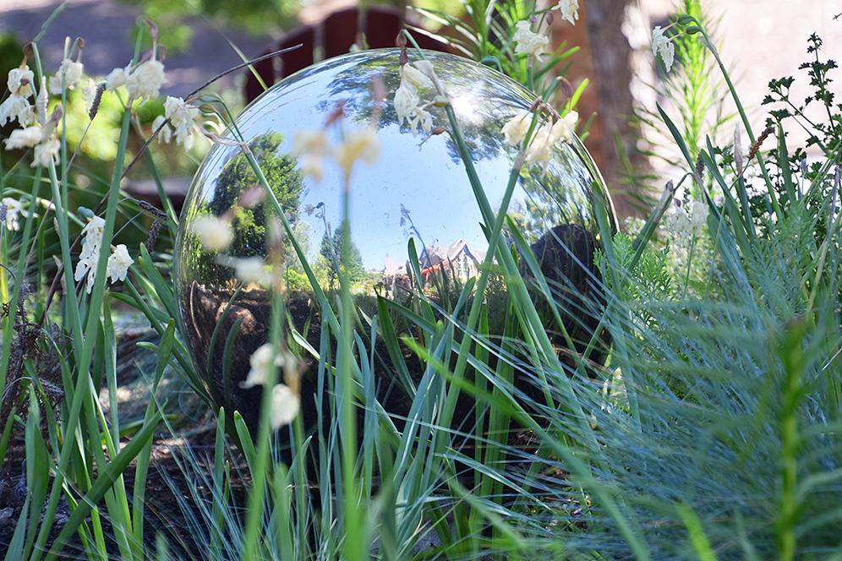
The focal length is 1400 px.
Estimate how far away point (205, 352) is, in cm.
104.0
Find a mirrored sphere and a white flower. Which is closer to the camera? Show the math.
Mirrored sphere: at (378, 204), depth ≈ 97.9 cm
White flower: at (90, 251), depth ≈ 87.5 cm
Compare the depths: 87.5 < 97.9
Answer: white flower
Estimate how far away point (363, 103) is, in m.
1.02
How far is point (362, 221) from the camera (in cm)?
97.6
